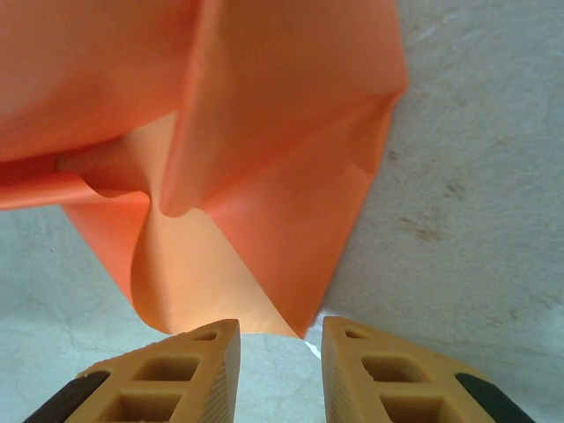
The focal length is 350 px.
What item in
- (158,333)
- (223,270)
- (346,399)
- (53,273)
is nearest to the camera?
(346,399)

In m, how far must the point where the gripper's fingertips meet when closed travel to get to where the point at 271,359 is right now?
0.028

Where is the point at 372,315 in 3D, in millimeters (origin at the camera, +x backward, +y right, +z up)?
(-98, 26, -30)

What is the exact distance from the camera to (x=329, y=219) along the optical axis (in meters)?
0.095

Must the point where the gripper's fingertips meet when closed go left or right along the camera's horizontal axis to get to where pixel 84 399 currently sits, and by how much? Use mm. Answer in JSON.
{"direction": "left", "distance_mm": 33}

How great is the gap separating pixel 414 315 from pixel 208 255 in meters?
0.066

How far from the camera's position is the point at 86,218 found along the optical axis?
128 millimetres

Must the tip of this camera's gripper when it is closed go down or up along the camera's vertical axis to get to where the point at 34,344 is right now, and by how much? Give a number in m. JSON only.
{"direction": "down", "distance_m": 0.038}

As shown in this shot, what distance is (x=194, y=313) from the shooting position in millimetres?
126

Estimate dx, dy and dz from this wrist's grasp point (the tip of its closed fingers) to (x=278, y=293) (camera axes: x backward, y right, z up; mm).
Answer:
(-13, -1, 8)

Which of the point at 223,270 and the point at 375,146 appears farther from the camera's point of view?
the point at 223,270

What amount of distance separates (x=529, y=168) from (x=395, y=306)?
46 mm

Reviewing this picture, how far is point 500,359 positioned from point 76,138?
5.37 inches

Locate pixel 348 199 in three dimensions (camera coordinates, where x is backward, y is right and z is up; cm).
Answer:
(-9.2, 1.8, 0.3)

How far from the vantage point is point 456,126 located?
0.079 meters

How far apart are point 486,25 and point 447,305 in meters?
0.065

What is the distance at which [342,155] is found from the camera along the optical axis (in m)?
0.089

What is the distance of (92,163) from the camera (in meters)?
0.125

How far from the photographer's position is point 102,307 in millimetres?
151

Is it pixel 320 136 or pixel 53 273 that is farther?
pixel 53 273

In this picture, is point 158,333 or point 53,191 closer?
point 53,191

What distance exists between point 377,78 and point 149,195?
0.277 ft

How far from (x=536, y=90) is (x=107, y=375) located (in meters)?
0.102

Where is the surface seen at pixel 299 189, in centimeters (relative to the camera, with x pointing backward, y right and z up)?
(-9.5, 0.5, 0.6)

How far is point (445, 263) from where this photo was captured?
8.6 centimetres

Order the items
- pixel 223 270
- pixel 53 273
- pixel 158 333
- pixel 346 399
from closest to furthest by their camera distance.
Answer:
pixel 346 399 → pixel 223 270 → pixel 158 333 → pixel 53 273

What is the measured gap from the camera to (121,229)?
0.408 feet
